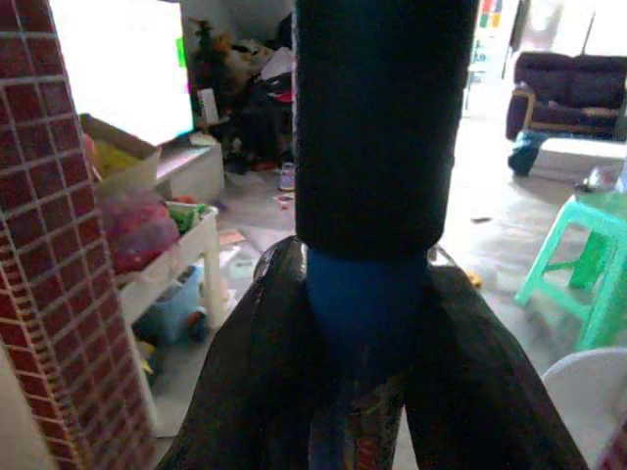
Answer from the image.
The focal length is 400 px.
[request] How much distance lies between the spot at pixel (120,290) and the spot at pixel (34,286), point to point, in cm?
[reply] About 27.9 cm.
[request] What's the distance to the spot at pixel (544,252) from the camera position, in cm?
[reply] About 128.5 cm from the camera.
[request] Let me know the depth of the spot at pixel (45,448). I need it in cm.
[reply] That's 66.6 cm.
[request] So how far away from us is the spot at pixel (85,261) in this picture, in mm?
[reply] It's 612 mm away.
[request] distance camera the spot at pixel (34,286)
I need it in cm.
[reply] That's 52.4 cm.
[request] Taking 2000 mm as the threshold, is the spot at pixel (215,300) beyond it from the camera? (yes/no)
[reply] No.
